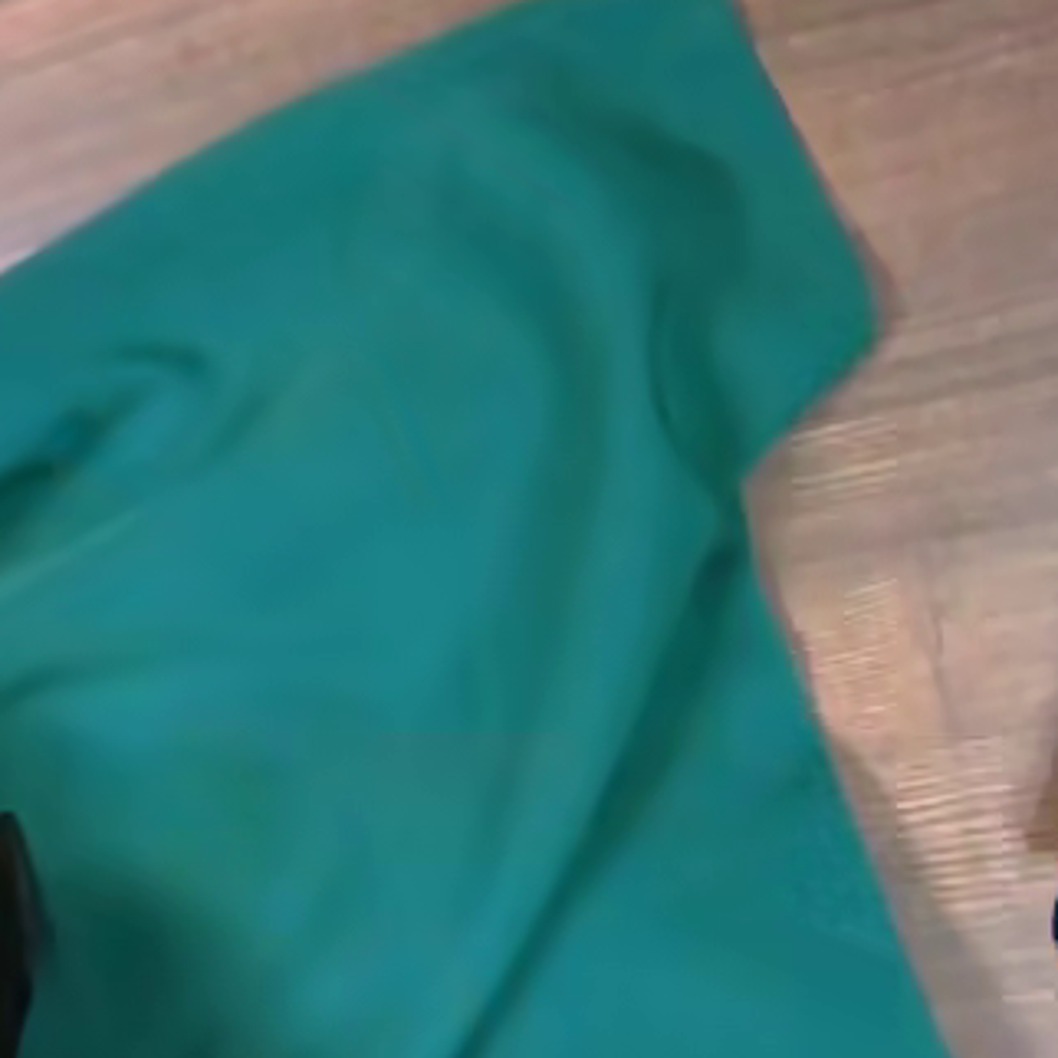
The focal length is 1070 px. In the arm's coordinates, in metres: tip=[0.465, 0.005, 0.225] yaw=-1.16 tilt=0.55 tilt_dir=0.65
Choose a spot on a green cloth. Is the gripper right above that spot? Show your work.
Green cloth: at (234, 570)
Spot straight below the gripper: (686, 679)
Offset right in the picture ≈ -0.144 m
Offset up in the picture ≈ 0.032 m
Picture right, in the arm's axes = (cos(yaw), sin(yaw)) = (cos(-1.16), sin(-1.16)) = (0.399, -0.917)
Picture up, in the arm's axes = (-sin(yaw), cos(yaw)) = (0.917, 0.399)
Move = offset right × picture right + offset up × picture up = -0.144 × (0.399, -0.917) + 0.032 × (0.917, 0.399) = (-0.028, 0.145) m
Goal = tip + move = (0.465, 0.005) + (-0.028, 0.145) = (0.437, 0.150) m
Length of the move = √((-0.028)² + 0.145²) = 0.148 m
Lined up (within 0.02 m)? 0.148 ≥ 0.02, so no
